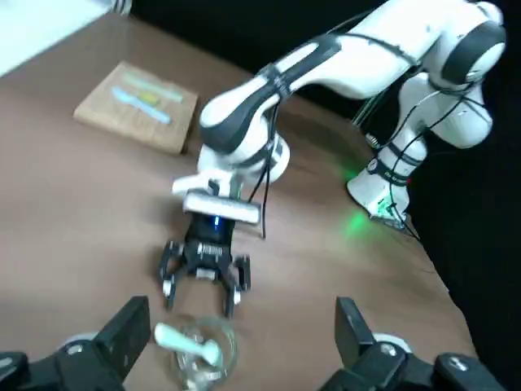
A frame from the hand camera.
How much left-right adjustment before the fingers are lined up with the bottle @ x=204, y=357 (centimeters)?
About 6.9 centimeters left, I think.

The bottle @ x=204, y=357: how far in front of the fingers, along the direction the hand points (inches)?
Still 8.8 inches.

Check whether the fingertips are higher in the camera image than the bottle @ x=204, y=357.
Yes.

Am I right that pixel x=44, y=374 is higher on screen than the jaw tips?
No.

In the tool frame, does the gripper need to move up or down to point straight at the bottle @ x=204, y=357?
Go down.

